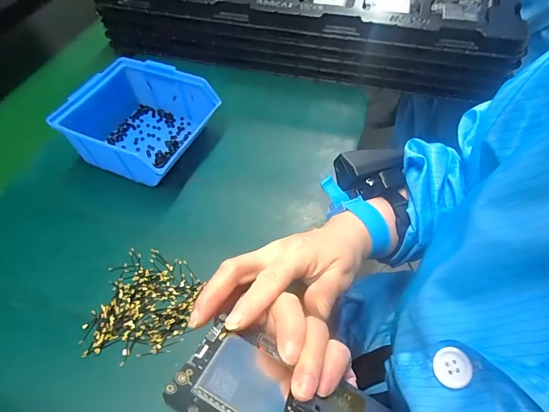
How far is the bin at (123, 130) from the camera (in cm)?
39.7
